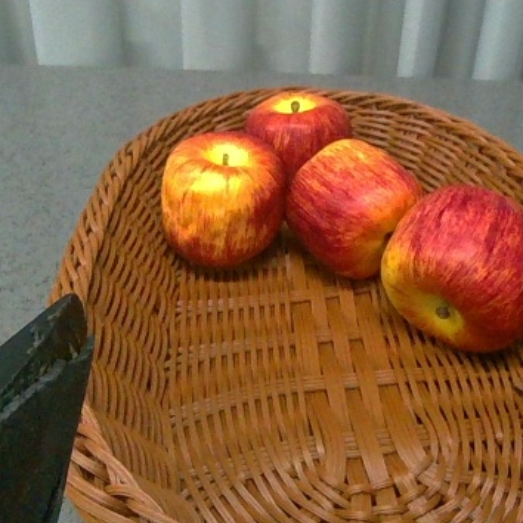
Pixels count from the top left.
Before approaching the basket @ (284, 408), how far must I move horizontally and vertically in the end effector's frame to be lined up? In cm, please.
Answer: 0.2 cm to the left, then 13.8 cm down.
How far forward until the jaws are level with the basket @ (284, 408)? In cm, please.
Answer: 8.8 cm.
